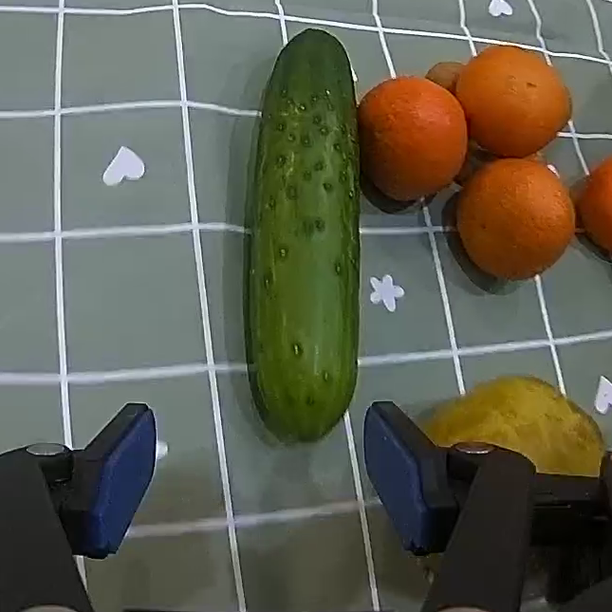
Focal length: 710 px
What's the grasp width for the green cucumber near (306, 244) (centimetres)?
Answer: 3.4
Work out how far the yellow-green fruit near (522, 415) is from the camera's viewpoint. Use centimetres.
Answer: 19.9
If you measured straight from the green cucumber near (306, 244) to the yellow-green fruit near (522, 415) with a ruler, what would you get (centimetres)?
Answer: 8.5
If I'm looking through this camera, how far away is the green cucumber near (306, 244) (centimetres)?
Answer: 21.8
